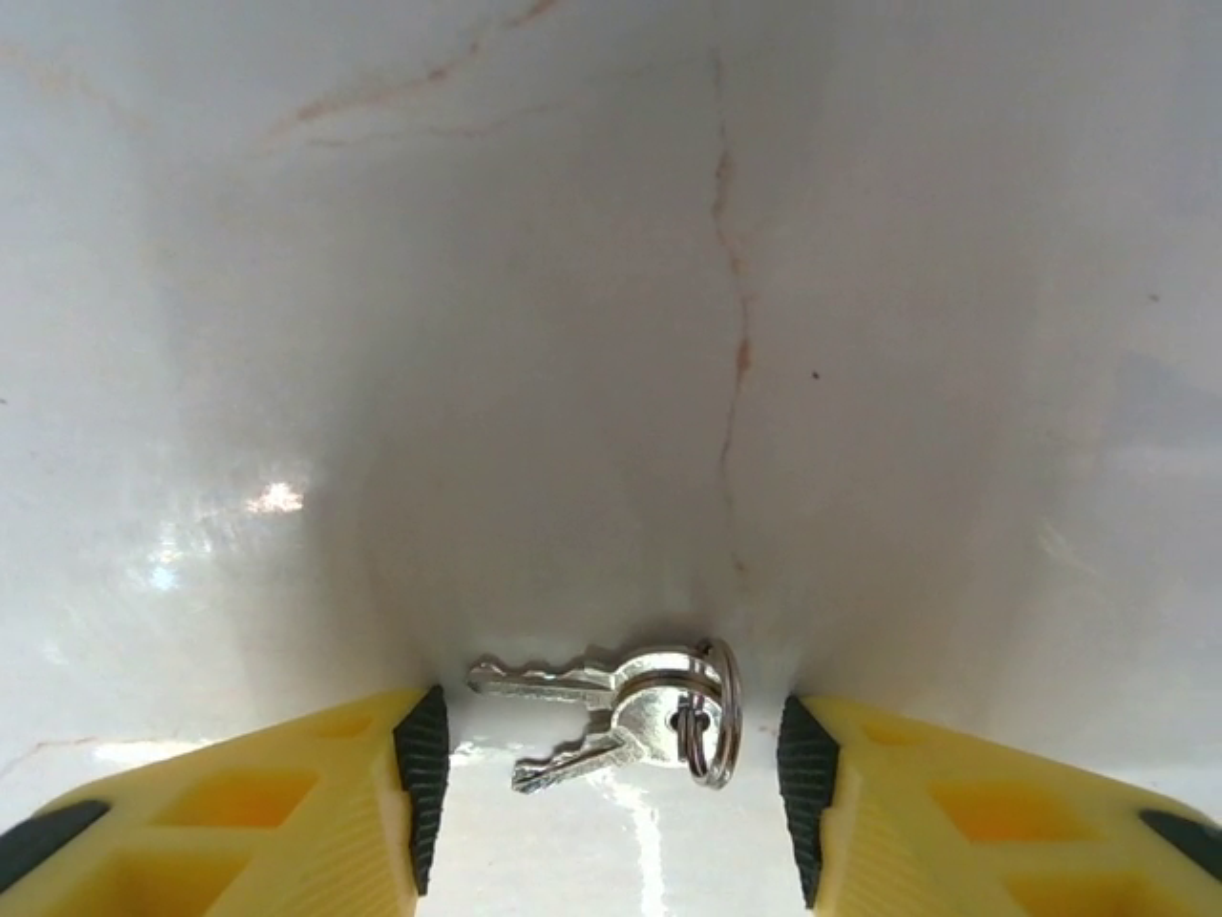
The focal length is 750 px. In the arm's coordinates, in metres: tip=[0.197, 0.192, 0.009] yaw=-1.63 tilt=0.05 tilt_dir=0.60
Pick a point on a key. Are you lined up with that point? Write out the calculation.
Key: at (575, 677)
Spot straight below the gripper: (617, 726)
Gap right in the image ≈ -0.006 m
Gap up in the image ≈ 0.009 m
Image right, in the arm's axes = (cos(yaw), sin(yaw)) = (cos(-1.63), sin(-1.63)) = (-0.059, -0.998)
Image up, in the arm's axes = (-sin(yaw), cos(yaw)) = (0.998, -0.059)
Move = gap right * image right + gap up * image up = -0.006 * (-0.059, -0.998) + 0.009 * (0.998, -0.059) = (0.009, 0.005) m
New position = tip + move = (0.197, 0.192) + (0.009, 0.005) = (0.206, 0.197) m
Length of the move = sqrt(0.009^2 + 0.005^2) = 0.010 m
Lined up (within 0.02 m)? 0.010 < 0.02, so yes
